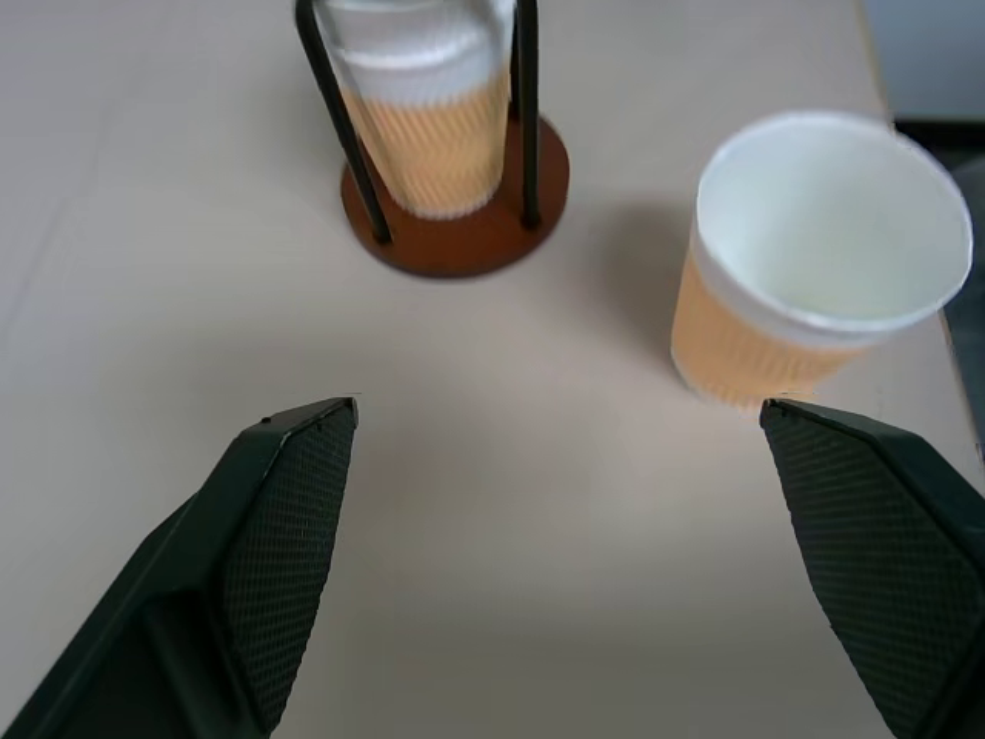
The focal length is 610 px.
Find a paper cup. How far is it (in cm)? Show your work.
Pixel: (873, 247)
Opposite edges: (728, 141), (864, 350)
Apparent size = √((864 - 728)² + (350 - 141)²) = 249 px
Actual size ≈ 7.1 cm
Distance from the camera = focal length × actual size / apparent size = 610 × 7.1 / 249 = 17.4 cm
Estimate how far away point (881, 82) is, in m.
0.30
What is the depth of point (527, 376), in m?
0.24
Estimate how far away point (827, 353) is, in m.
0.17
